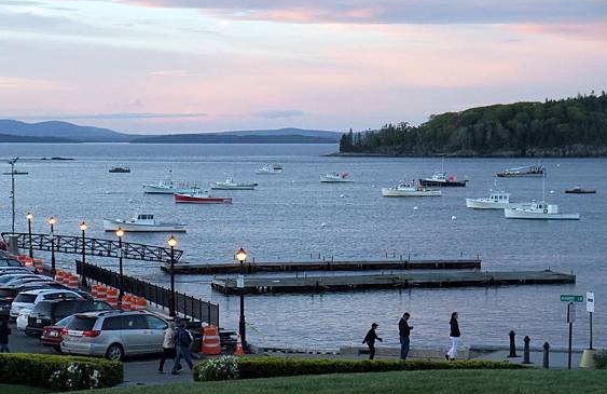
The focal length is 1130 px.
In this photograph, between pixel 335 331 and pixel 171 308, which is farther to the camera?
pixel 335 331

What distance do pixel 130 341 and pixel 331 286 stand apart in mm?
39758

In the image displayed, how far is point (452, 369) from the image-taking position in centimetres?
2232

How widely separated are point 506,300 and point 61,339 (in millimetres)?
41012

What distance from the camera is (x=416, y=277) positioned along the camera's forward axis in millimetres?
71899

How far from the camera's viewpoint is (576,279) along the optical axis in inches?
3074

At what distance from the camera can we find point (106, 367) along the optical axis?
2241 centimetres

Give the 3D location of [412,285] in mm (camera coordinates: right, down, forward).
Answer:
(6772, 5499, 70521)

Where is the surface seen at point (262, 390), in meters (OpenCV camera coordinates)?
(-0.67, 3.14, 18.46)

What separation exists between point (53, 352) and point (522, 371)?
1419 cm

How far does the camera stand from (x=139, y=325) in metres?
29.5

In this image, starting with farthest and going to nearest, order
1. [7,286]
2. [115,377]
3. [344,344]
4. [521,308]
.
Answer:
1. [521,308]
2. [344,344]
3. [7,286]
4. [115,377]

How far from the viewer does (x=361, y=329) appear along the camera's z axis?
176 ft

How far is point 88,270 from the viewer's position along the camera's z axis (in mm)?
58495

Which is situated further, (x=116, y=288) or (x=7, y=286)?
(x=116, y=288)

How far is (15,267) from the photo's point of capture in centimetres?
4830

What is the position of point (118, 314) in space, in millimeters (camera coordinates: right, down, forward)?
(-4787, 3034, 29232)

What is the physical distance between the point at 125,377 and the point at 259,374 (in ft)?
14.9

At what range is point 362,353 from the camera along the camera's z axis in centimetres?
3381

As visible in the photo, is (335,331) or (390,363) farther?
(335,331)

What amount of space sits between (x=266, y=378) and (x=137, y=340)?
839cm

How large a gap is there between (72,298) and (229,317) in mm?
22911

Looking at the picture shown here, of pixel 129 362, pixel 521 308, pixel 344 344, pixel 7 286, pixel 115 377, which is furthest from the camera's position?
pixel 521 308
